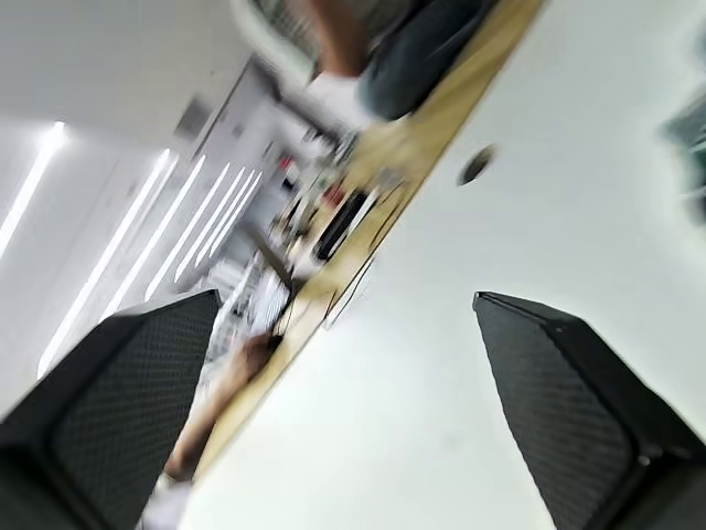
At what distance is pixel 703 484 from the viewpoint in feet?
0.142

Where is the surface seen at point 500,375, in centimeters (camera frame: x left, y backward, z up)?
(-4.2, -9.5, -2.7)

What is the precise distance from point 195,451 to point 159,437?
2.725 feet

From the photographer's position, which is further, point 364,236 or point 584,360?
point 364,236

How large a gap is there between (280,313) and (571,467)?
0.847m

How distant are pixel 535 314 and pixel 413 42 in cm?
90.9

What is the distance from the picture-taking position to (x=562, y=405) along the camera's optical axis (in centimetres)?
6.5

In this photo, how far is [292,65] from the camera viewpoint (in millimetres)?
902

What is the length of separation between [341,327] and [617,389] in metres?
0.382

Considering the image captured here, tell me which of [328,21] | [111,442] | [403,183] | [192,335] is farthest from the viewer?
[328,21]

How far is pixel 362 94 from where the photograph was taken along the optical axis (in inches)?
34.15

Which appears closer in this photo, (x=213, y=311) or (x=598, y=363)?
(x=598, y=363)

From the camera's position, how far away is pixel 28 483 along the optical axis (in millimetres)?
42

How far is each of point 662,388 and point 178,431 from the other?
0.510 feet

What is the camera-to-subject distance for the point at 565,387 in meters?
0.063

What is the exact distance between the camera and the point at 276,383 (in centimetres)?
54.0

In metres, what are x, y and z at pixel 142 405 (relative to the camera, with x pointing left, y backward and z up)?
(0.041, -0.065, -0.024)

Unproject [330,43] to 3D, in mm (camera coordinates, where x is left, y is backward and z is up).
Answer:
(53, -793, 565)

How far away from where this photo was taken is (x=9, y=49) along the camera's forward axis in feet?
5.682

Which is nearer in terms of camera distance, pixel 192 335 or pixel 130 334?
pixel 130 334

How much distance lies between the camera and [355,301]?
0.441 m

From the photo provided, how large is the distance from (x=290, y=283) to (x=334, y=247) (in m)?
0.244

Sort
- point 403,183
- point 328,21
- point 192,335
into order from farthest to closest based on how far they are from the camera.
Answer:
point 328,21 → point 403,183 → point 192,335
